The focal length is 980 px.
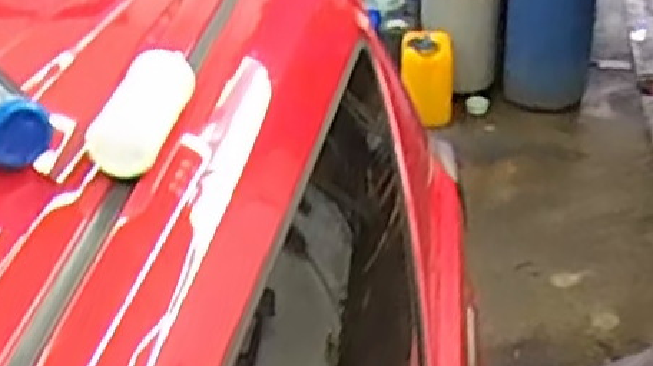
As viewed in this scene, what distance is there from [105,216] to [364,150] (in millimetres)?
2078

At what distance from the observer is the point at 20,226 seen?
88.0 centimetres

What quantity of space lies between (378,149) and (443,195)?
111.4 cm

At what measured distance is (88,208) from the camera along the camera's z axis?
87.5 cm

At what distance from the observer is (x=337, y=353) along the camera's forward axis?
9.287 ft

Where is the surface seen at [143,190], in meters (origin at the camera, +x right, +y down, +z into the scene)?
(-0.161, 0.007, 0.870)

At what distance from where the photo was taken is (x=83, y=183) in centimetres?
86.7

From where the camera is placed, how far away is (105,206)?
0.873 metres

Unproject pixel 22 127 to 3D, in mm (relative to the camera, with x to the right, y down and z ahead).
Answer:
(-256, -46, 835)

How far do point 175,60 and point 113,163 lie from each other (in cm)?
13.8

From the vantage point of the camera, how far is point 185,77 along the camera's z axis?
943mm

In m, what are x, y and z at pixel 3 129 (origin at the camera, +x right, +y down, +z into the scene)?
(-0.270, -0.045, 0.830)

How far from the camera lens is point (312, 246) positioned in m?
2.907

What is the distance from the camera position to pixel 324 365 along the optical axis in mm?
2801

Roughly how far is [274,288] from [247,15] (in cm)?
79.7

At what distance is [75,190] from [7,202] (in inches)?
2.48

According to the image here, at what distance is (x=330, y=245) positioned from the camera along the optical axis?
2974 millimetres

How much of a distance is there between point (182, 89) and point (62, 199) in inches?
5.94
